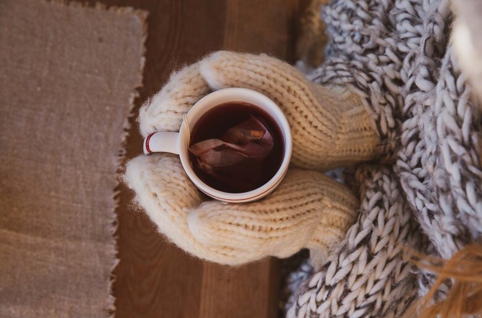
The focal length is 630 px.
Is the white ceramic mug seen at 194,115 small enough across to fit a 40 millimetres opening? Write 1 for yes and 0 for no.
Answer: 0
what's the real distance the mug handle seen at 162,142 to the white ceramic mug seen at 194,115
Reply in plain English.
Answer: A string stretched from the mug handle seen at 162,142 to the white ceramic mug seen at 194,115 would measure 36 millimetres.
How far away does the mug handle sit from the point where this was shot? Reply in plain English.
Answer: The mug handle has a depth from the camera of 523 millimetres.
